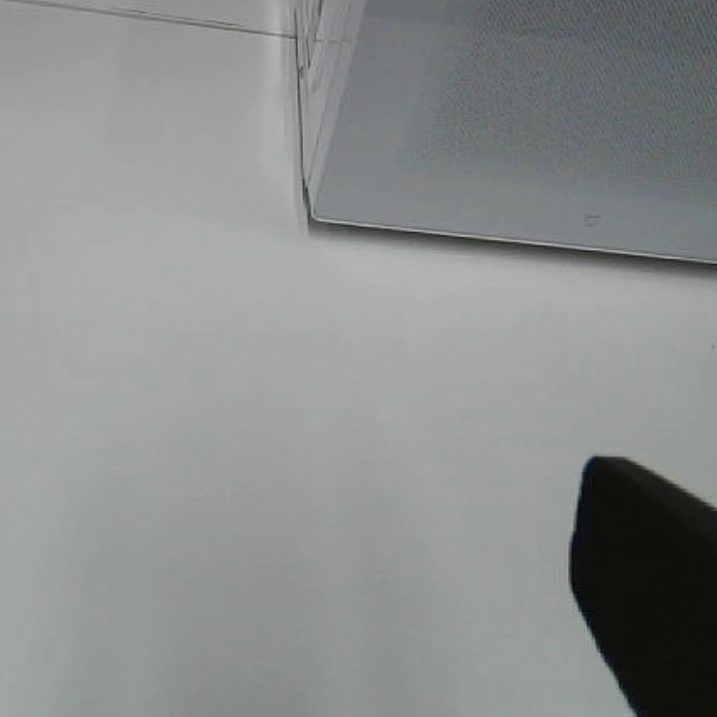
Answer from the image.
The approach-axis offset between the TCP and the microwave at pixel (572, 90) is 0.357 meters.
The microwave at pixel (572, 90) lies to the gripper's right.
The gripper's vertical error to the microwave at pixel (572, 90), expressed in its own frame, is 0.019 meters up.
